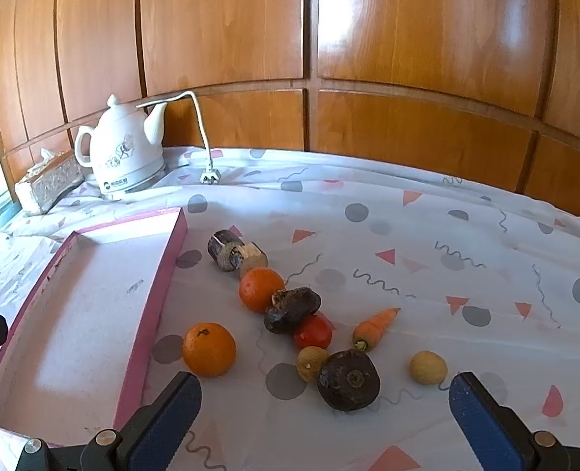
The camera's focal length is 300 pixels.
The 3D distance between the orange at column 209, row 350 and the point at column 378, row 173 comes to 383 mm.
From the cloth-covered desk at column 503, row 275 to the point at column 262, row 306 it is 279 mm.
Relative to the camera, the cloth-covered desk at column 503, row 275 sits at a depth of 291 mm.
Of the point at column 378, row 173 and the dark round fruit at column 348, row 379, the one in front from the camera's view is the dark round fruit at column 348, row 379.
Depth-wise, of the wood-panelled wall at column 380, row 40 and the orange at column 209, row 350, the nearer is the orange.
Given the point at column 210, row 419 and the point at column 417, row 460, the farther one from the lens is the point at column 210, row 419.
